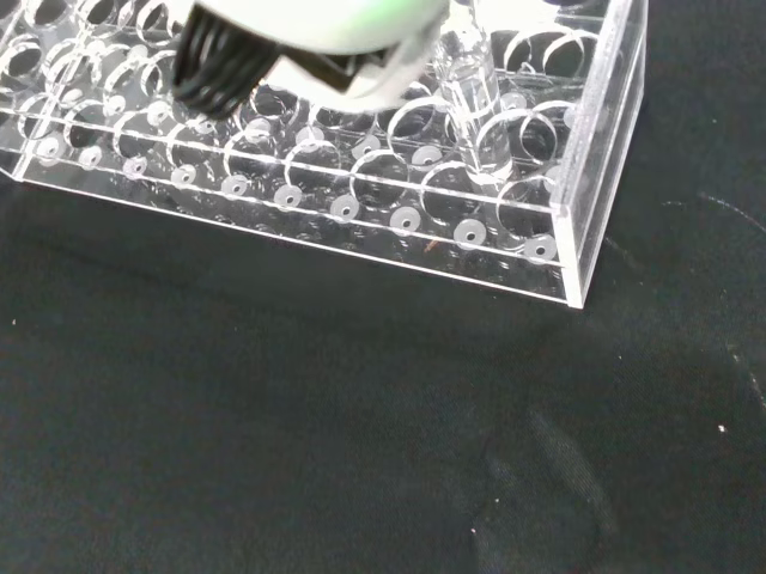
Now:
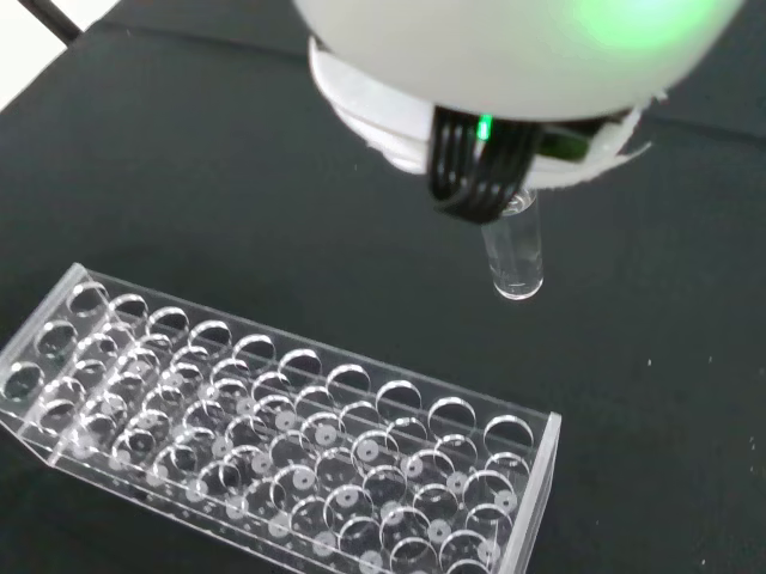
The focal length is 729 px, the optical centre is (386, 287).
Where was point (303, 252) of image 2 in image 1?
out of view
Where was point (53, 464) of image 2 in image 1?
[20, 177]
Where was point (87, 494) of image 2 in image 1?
[67, 204]
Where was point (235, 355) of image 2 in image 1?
out of view
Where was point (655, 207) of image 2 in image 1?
out of view
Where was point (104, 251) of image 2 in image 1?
out of view
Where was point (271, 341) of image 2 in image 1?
out of view
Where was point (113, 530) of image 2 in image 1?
[101, 238]
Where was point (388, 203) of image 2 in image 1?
out of view
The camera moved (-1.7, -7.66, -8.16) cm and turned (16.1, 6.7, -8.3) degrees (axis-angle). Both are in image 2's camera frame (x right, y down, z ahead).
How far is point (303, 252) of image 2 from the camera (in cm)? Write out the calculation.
In image 1: out of view, so can't triangulate
Depth by eye ≈ 45.1 cm
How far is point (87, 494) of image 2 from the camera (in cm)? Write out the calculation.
In image 1: (67, 204)
Lens distortion: small
Corrected for the turn = (67, 204) rotated by (-16.1, -6.7, 8.3) degrees = (-39, 356)
Parallax in y = 356 - 494 = -138 px
Pixels from centre = 356 - 287 = 69 px
Depth = (focal length · move down - pixels from centre · move ahead) / parallax = (729 · (-7.66) - 69 · (-8.16)) / (-138) = (-5584.14 - (-563.04)) / (-138) = -5021.1 / (-138) = 36.4 cm
